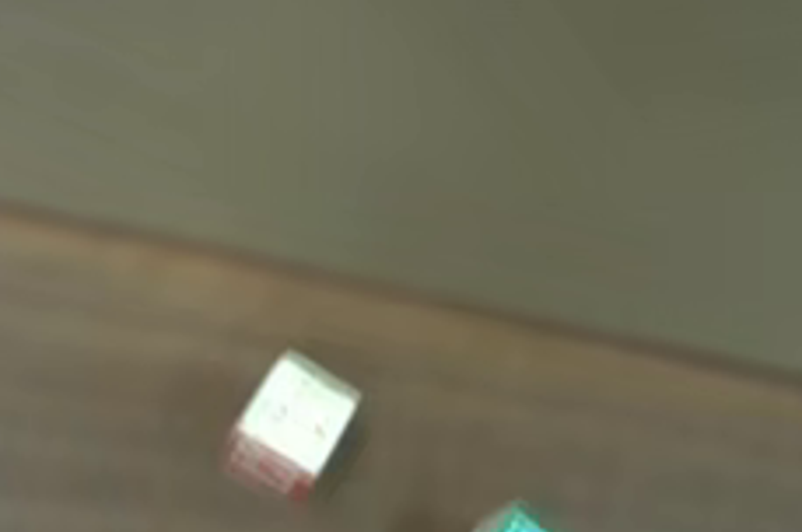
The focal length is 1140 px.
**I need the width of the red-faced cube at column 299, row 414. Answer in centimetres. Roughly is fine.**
3 centimetres

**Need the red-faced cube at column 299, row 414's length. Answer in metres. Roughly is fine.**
0.05 metres

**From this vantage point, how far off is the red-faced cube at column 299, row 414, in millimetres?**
378 millimetres

